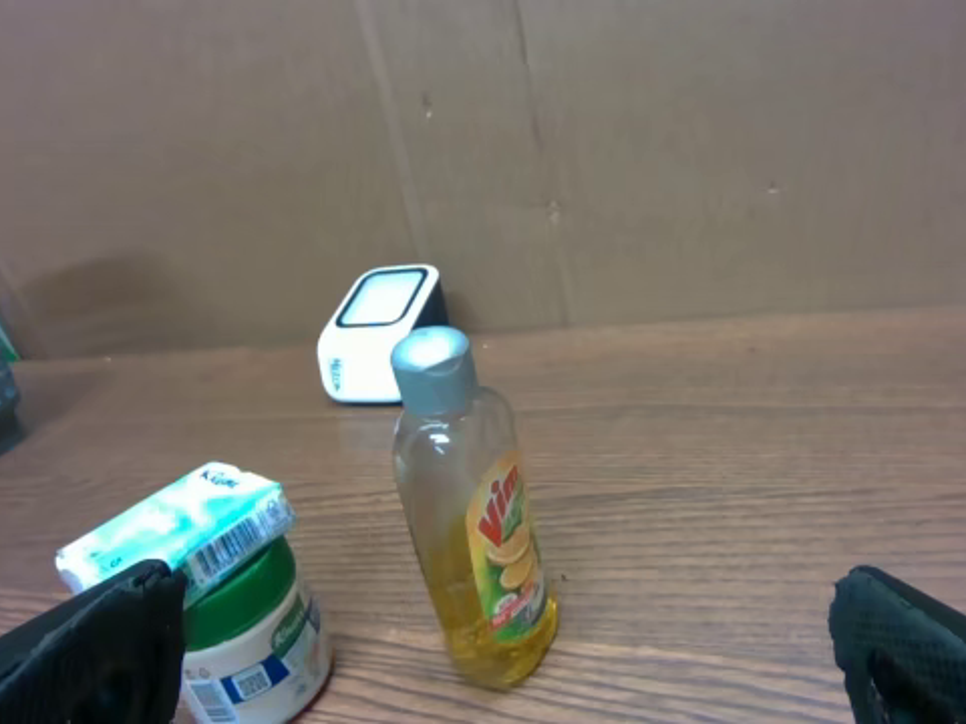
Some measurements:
in the frame, does the bottle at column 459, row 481 sit left or right of the barcode label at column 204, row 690? -> right
Up or down in the image: which way must the bottle move to reach the barcode label? -> down
If the camera-carrying gripper advances 93 mm, do the fingertips travel past the point even with the bottle? Return a boolean. -> false
